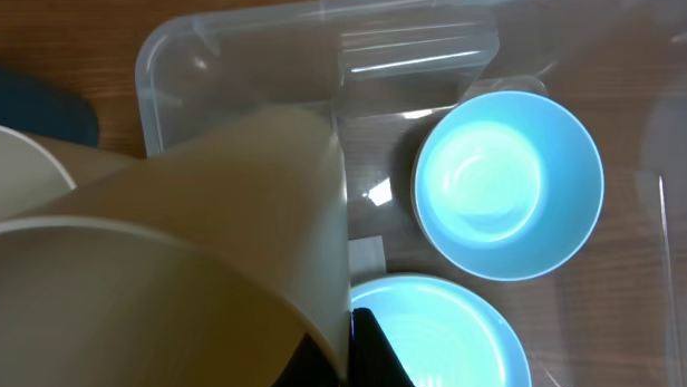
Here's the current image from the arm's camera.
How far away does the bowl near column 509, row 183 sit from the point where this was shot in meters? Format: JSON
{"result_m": 0.261}
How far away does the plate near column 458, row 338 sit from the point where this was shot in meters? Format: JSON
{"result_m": 0.291}
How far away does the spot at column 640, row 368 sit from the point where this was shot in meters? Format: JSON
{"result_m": 0.303}
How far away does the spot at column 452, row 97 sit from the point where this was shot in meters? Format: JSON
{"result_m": 0.280}
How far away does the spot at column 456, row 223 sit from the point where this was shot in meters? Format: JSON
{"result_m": 0.265}
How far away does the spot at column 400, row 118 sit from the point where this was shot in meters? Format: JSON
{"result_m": 0.296}
